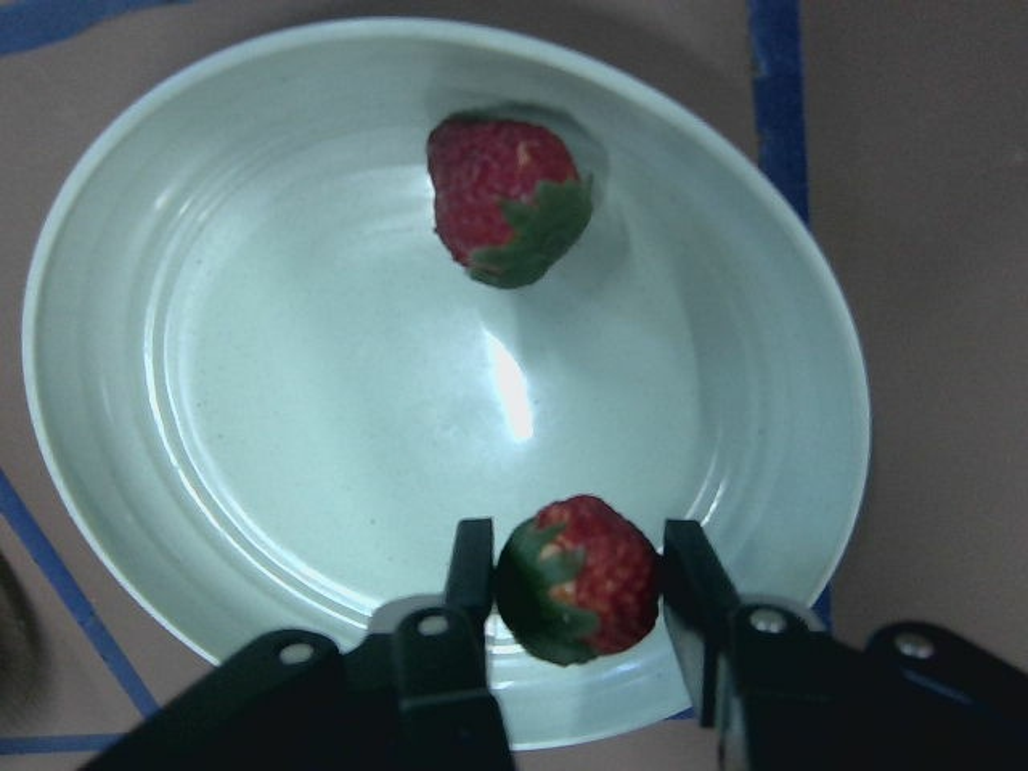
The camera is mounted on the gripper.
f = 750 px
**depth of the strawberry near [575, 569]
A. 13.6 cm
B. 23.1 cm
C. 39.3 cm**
A

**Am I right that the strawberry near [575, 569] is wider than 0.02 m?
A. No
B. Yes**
B

